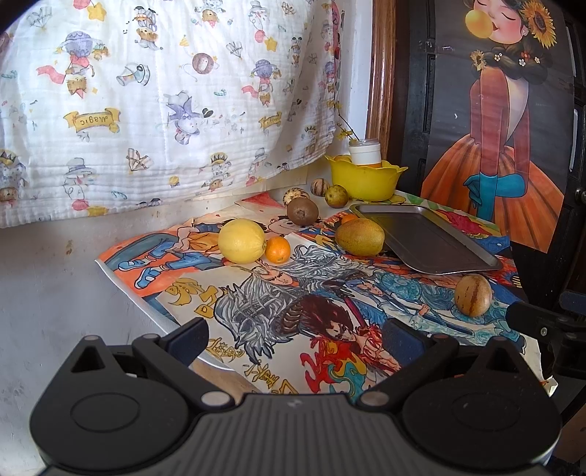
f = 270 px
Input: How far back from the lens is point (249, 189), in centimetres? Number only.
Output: 51.0
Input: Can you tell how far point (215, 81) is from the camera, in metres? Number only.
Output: 0.323
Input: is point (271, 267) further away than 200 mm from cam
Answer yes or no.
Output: yes
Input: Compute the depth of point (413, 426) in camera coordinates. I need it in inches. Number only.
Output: 1.8
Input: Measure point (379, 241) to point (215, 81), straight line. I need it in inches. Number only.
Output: 13.0
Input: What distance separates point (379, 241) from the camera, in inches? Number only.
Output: 14.2
